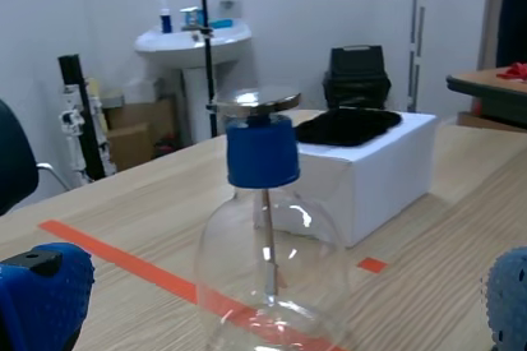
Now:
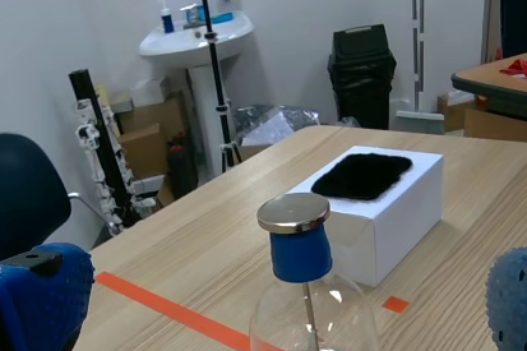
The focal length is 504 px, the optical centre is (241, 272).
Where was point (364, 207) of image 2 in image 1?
[344, 151]
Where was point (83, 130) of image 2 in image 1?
[67, 116]
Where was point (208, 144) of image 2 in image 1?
hidden
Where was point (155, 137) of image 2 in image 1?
[142, 135]
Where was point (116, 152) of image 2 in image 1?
[101, 144]
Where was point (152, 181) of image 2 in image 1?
hidden
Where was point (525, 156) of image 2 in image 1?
[520, 144]
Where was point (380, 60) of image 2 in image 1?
[375, 80]
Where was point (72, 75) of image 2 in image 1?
[61, 59]
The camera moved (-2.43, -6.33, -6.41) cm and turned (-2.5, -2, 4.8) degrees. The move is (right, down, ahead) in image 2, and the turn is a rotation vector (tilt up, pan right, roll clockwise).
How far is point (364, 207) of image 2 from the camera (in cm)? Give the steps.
Same point in image 1: (344, 151)
Lens distortion: small
With the camera's turn undone = (344, 151) rotated by (2.5, 2, -4.8) degrees = (352, 117)
Shift in y = 117 - 207 = -90 px
Pixels from centre = 117 - 272 = -155 px
Depth = (focal length × move down - pixels from centre × move ahead) / shift = (504 × (-6.33) - (-155) × (-6.41)) / (-90) = (-3190.32 - 993.55) / (-90) = -4183.87 / (-90) = 46.5 cm
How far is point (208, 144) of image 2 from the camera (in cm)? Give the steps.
Same point in image 1: hidden, so can't triangulate
Depth by eye ≈ 249.3 cm
